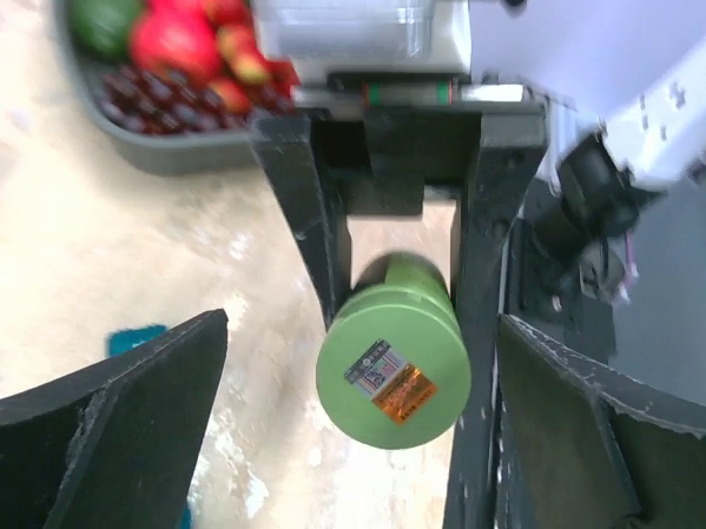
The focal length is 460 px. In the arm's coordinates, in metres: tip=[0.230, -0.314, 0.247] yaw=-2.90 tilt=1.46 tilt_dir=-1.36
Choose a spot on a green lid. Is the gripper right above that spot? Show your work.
Green lid: pixel (394, 370)
Going straight down, the gripper lands at: (359, 325)
Offset right in the picture ≈ 0.012 m
Offset up in the picture ≈ -0.013 m
Picture right, in the arm's axes = (cos(yaw), sin(yaw)) = (cos(-2.90), sin(-2.90)) = (-0.971, -0.239)
Picture up, in the arm's axes = (-sin(yaw), cos(yaw)) = (0.239, -0.971)
Move = offset right × picture right + offset up × picture up = 0.012 × (-0.971, -0.239) + (-0.013) × (0.239, -0.971) = (-0.015, 0.010) m
Goal = tip + move = (0.230, -0.314) + (-0.015, 0.010) = (0.215, -0.304) m
Length of the move = √((-0.015)² + 0.010²) = 0.018 m
Lined up (within 0.02 m)? 0.018 < 0.02, so yes
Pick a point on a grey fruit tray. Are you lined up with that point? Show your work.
Grey fruit tray: pixel (177, 154)
Going straight down, the gripper lands at: (359, 325)
Offset right in the picture ≈ -0.125 m
Offset up in the picture ≈ 0.223 m
Picture right, in the arm's axes = (cos(yaw), sin(yaw)) = (cos(-2.90), sin(-2.90)) = (-0.971, -0.239)
Picture up, in the arm's axes = (-sin(yaw), cos(yaw)) = (0.239, -0.971)
Move = offset right × picture right + offset up × picture up = -0.125 × (-0.971, -0.239) + 0.223 × (0.239, -0.971) = (0.175, -0.187) m
Goal = tip + move = (0.230, -0.314) + (0.175, -0.187) = (0.405, -0.501) m
Length of the move = √(0.175² + (-0.187)²) = 0.256 m
Lined up (within 0.02 m)? 0.256 ≥ 0.02, so no
